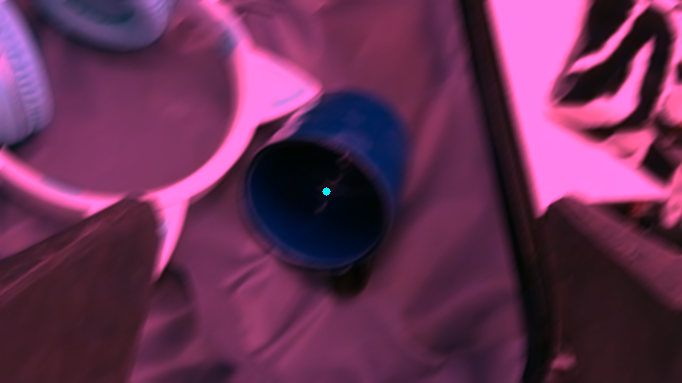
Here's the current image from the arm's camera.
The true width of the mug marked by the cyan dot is 3.4 inches.
